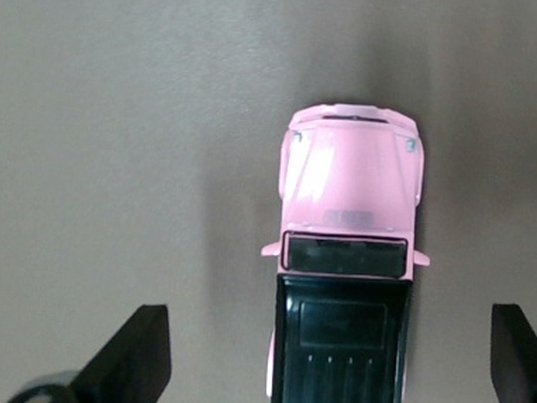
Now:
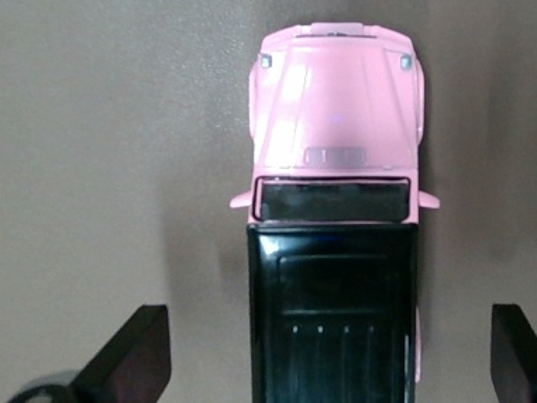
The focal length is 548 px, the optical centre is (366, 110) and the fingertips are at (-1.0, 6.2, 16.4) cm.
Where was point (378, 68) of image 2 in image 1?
[388, 149]
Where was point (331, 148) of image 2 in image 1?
[346, 211]
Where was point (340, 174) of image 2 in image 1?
[351, 232]
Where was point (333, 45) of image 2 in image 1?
[352, 128]
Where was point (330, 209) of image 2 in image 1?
[342, 262]
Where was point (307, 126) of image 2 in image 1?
[328, 192]
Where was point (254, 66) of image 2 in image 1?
[286, 138]
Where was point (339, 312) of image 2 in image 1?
[345, 347]
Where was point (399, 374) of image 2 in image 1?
[389, 396]
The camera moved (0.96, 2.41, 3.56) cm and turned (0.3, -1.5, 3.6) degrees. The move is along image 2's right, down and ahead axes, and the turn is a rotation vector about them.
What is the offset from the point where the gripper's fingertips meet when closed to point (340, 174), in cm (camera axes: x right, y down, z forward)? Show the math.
Match in image 1: (351, 232)
Lens distortion: small
With the camera's turn undone = (351, 232) rotated by (-0.3, 1.5, -3.6) degrees = (373, 235)
Parallax in y = 235 - 174 = 61 px
Pixels from centre = 235 - 110 = 125 px
Depth = (focal length × move down - pixels from centre × move ahead) / parallax = (548 × 2.41 - 125 × 3.56) / 61 = (1320.68 - 445) / 61 = 875.68 / 61 = 14.4 cm
Right of the camera = (x - centre x) × depth / focal length = (340 - 366) × 14.4 / 548 = -0.7 cm
Down from the camera = (y - centre y) × depth / focal length = (174 - 110) × 14.4 / 548 = 1.7 cm
From the fingertips = (right, down, depth) - fingertips = (-0.7, 1.7, 14.4) - (-1.0, 6.2, 16.4) = (0.3, -4.5, -2.0) cm
Is that point where the fingertips would close? no
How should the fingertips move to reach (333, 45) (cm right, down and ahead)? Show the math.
Match in image 1: (352, 128)
Lens distortion: small
With the camera's turn undone = (352, 128) rotated by (-0.3, 1.5, -3.6) degrees = (368, 131)
Parallax in y = 131 - 45 = 86 px
Pixels from centre = 131 - 110 = 21 px
Depth = (focal length × move down - pixels from centre × move ahead) / parallax = (548 × 2.41 - 21 × 3.56) / 86 = (1320.68 - 74.76) / 86 = 1245.92 / 86 = 14.5 cm
Right of the camera = (x - centre x) × depth / focal length = (333 - 366) × 14.5 / 548 = -0.9 cm
Down from the camera = (y - centre y) × depth / focal length = (45 - 110) × 14.5 / 548 = -1.7 cm
From the fingertips = (right, down, depth) - fingertips = (-0.9, -1.7, 14.5) - (-1.0, 6.2, 16.4) = (0.1, -7.9, -1.9) cm
Is that point where the fingertips would close? no
